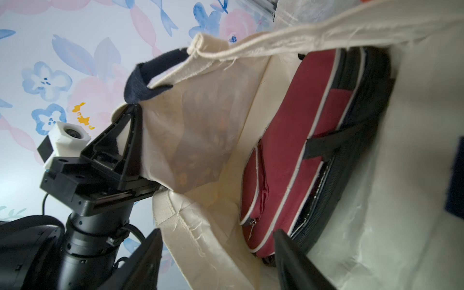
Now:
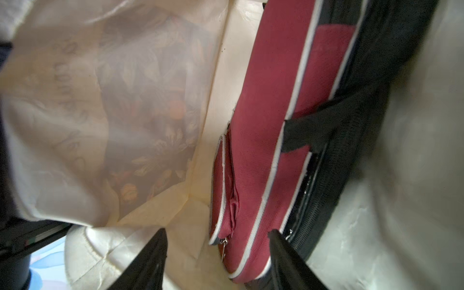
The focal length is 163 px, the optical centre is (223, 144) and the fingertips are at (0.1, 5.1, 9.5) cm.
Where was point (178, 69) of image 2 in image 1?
[229, 95]
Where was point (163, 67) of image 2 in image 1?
[220, 92]
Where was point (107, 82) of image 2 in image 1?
[186, 101]
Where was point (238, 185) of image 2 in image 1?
[269, 180]
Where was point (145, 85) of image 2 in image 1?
[206, 104]
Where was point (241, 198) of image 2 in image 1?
[271, 189]
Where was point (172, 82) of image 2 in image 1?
[223, 103]
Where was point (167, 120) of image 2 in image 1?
[216, 130]
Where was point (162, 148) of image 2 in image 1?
[209, 150]
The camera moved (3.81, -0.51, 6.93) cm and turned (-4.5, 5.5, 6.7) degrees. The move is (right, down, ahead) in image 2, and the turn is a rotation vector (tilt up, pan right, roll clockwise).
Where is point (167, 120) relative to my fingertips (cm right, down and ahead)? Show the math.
Same point in image 1: (216, 130)
Lens distortion: small
Without the rotation = (216, 130) rotated by (4.5, -5.5, -6.7) degrees = (198, 119)
Shift in x = 198 - 167 = 31 px
Pixels from centre = 198 - 223 = -25 px
Depth = (focal length * move right - pixels from centre * move ahead) / shift = (163 * 3.81 - (-25) * 6.93) / 31 = (621.03 - (-173.25)) / 31 = 794.28 / 31 = 25.6 cm
Right of the camera ~ -8.7 cm
Down from the camera ~ -3.6 cm
Offset = (right, down, depth) - fingertips = (-8.7, -3.6, 25.6) - (0.1, 5.1, 9.5) = (-8.8, -8.7, 16.1) cm
Between the fingers? no
